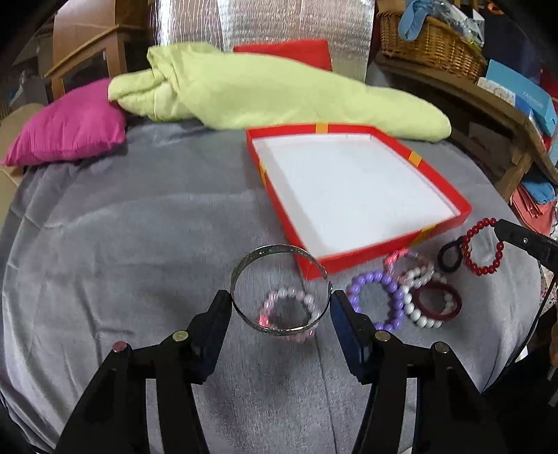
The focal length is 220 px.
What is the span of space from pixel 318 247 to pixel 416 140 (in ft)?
1.610

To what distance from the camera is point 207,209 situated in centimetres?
24.3

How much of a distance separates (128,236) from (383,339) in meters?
0.265

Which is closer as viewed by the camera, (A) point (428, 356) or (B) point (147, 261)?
(A) point (428, 356)

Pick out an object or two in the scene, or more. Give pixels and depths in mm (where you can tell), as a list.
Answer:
- green folded blanket [279, 94]: 359 mm
- pink bead bracelet [307, 300]
- pink cushion [70, 122]
- wicker basket [429, 38]
- purple bracelet [378, 277]
- maroon ring [438, 302]

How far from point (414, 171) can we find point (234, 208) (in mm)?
302

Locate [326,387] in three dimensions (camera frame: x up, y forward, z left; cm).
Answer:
(-10.8, 12.7, -3.5)

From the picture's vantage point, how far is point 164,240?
20.9 cm

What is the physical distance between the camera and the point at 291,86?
1.159 ft

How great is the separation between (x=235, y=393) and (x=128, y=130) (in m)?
0.577

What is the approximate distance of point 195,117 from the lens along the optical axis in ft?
1.282

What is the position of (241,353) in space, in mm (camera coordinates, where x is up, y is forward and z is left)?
(-84, 141, 28)

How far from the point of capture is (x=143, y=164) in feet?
1.084

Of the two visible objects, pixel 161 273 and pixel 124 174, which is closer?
pixel 161 273

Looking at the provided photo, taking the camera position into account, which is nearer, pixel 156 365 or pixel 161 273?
pixel 156 365

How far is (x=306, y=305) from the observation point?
0.549 feet

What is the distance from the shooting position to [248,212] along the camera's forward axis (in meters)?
0.240

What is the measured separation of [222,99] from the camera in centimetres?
34.2
